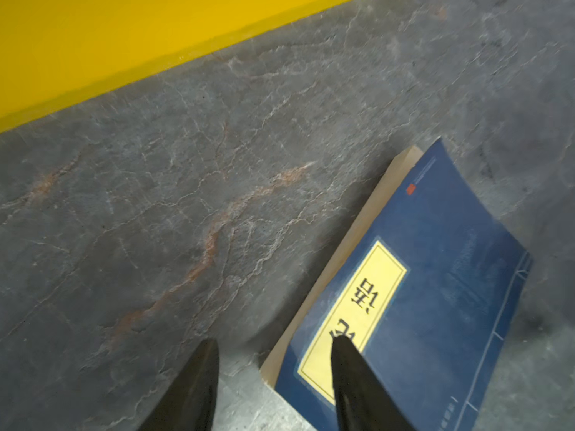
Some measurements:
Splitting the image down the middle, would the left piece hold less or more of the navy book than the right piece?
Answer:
less
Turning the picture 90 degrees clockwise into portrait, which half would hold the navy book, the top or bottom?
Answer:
bottom
